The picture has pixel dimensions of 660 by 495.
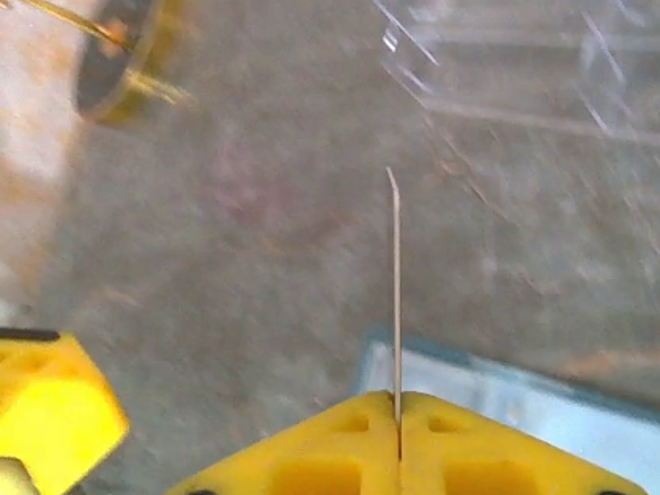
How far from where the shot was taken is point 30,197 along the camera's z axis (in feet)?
2.242

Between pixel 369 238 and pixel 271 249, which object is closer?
pixel 369 238

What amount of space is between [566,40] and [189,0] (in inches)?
14.56

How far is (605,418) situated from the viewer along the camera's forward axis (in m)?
0.195

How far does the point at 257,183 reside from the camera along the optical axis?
378 mm

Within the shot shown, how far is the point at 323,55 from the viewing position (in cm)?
35.7

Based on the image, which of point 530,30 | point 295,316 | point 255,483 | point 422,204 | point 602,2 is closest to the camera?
point 255,483

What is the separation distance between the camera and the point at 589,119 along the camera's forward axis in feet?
0.728

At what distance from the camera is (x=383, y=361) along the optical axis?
27.4 cm

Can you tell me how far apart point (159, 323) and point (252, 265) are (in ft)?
0.323

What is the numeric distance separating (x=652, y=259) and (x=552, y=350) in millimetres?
48

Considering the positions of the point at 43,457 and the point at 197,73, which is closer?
the point at 43,457

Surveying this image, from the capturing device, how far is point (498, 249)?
9.52 inches

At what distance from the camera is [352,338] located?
292 mm

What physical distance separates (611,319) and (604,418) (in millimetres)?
32

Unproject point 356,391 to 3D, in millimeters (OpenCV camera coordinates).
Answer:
(13, 64, 283)

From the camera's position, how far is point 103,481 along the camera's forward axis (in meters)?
0.431

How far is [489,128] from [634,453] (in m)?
0.138

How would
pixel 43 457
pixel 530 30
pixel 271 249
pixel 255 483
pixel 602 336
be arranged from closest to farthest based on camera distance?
pixel 255 483 → pixel 43 457 → pixel 602 336 → pixel 530 30 → pixel 271 249

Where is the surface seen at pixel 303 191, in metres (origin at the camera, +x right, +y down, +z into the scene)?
(-0.014, -0.031, 0.343)

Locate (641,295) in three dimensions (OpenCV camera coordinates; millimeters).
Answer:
(104, 16, 196)

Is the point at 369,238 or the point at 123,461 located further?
the point at 123,461

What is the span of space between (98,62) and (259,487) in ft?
1.889
